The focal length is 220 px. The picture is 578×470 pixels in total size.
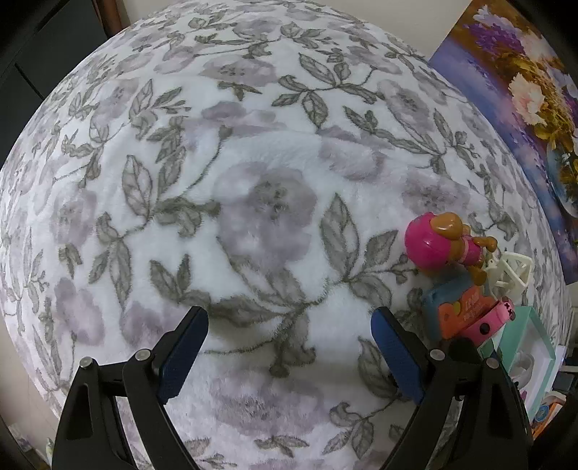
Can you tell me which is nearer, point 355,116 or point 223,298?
point 223,298

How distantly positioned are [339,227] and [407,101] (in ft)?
0.547

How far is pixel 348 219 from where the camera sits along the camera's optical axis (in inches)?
5.34

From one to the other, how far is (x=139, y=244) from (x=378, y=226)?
156 mm

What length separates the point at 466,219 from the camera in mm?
149

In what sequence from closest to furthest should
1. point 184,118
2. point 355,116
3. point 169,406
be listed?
point 169,406, point 184,118, point 355,116

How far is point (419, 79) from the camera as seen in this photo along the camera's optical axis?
0.178 m

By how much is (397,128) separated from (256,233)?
0.152 metres

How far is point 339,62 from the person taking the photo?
0.539 ft

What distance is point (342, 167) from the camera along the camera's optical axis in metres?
0.134

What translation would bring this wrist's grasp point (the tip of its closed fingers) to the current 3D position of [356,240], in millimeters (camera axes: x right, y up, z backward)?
(43, 40, -4)

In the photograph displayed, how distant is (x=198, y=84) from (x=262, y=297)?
181mm

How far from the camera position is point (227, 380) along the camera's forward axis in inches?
4.45

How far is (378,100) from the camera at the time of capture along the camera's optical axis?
0.159 m

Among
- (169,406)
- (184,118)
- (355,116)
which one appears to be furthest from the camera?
(355,116)

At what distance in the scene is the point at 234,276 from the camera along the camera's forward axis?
123 mm

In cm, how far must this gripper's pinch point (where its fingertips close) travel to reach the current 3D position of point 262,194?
6.9

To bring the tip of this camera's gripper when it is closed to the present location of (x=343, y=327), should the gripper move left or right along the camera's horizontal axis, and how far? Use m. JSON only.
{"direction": "right", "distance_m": 0.033}

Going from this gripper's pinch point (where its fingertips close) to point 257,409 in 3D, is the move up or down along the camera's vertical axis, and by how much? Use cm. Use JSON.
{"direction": "down", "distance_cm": 6.6}

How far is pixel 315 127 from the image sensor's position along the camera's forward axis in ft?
0.475

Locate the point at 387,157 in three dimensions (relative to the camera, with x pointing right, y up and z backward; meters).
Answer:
(0.068, 0.062, -0.132)

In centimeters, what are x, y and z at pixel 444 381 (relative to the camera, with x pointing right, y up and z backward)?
(5.3, -4.5, -5.1)

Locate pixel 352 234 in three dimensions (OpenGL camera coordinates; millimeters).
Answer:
(40, 9, -134)

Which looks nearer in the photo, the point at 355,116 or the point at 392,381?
the point at 392,381

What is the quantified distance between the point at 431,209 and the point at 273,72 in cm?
17.7

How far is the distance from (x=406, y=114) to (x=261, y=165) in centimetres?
15.2

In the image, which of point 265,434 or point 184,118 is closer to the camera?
point 265,434
